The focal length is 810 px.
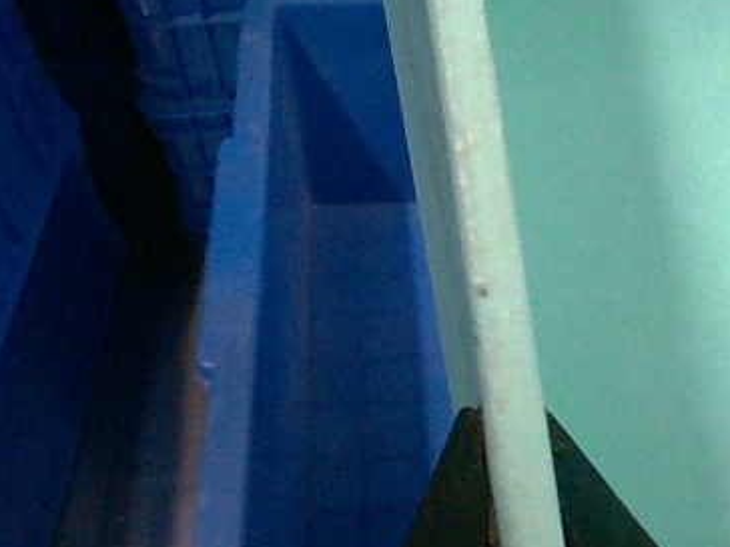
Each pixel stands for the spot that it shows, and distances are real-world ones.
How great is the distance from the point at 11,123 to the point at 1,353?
150mm

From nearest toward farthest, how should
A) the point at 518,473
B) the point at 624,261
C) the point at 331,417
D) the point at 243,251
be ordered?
1. the point at 518,473
2. the point at 624,261
3. the point at 243,251
4. the point at 331,417

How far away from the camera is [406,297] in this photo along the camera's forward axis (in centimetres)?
59.2

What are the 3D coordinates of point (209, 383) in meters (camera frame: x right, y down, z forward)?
(-0.061, 0.044, 0.331)

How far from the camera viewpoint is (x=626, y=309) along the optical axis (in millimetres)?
155

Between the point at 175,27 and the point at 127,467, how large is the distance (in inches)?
13.41

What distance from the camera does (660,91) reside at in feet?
0.534

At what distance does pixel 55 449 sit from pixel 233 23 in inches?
13.59

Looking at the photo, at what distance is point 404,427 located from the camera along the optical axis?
1.764 feet

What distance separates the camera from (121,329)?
0.719 m

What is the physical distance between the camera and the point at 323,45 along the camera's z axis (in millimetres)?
476

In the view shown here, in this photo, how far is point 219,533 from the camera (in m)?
0.276

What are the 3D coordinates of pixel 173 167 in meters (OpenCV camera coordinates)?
(-0.156, -0.088, 0.688)

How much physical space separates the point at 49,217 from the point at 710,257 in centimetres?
53.3

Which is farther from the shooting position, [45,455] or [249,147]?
[45,455]

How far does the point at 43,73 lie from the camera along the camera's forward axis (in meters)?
0.584

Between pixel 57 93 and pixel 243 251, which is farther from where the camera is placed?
pixel 57 93

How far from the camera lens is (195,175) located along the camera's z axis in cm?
69.2

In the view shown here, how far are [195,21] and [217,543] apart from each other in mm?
382

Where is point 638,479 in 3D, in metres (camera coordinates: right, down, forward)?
(0.051, 0.038, 0.148)

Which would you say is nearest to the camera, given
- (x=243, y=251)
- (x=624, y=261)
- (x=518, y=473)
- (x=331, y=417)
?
(x=518, y=473)

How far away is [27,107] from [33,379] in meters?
0.190

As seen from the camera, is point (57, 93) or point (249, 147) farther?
point (57, 93)
